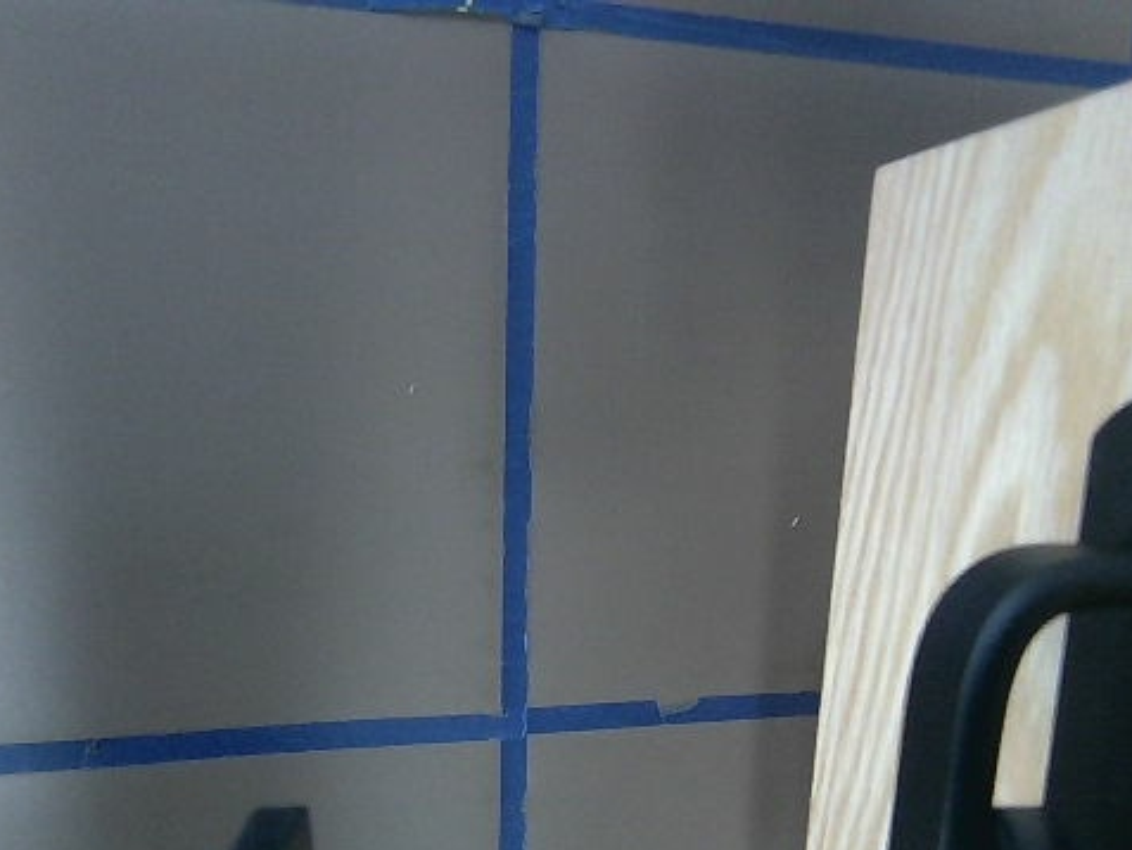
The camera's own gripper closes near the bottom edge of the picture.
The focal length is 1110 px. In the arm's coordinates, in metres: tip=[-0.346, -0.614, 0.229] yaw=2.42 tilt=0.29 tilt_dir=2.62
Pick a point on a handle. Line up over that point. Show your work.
Handle: pixel (948, 832)
Where the gripper would land: (422, 587)
Offset right in the image ≈ 0.028 m
Offset up in the image ≈ 0.009 m (as if seen from straight overhead; perspective puts the point's pixel below the landing spot)
Image right, in the arm's axes = (cos(yaw), sin(yaw)) = (cos(2.42), sin(2.42)) = (-0.751, 0.661)
Image up, in the arm's axes = (-sin(yaw), cos(yaw)) = (-0.661, -0.751)
Move = offset right × image right + offset up × image up = 0.028 × (-0.751, 0.661) + 0.009 × (-0.661, -0.751) = (-0.027, 0.012) m
New position = tip + move = (-0.346, -0.614) + (-0.027, 0.012) = (-0.373, -0.602) m
Length of the move = √((-0.027)² + 0.012²) = 0.030 m
Lined up before the move (within 0.02 m)? 0.030 ≥ 0.02, so no
